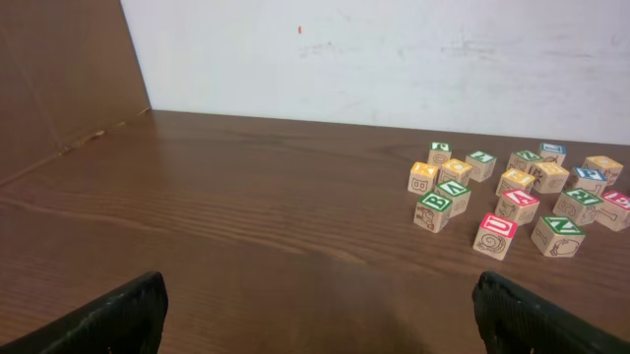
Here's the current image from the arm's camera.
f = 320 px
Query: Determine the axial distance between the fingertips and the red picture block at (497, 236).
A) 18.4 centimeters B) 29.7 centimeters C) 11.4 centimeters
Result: A
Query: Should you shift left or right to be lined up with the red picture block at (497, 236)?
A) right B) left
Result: A
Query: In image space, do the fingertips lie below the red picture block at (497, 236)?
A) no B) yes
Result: B
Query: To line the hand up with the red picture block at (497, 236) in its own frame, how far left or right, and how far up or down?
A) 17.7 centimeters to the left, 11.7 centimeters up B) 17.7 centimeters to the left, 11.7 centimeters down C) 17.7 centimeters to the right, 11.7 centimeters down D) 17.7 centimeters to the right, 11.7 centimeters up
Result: C
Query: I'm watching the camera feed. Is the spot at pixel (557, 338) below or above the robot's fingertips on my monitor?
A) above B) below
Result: B
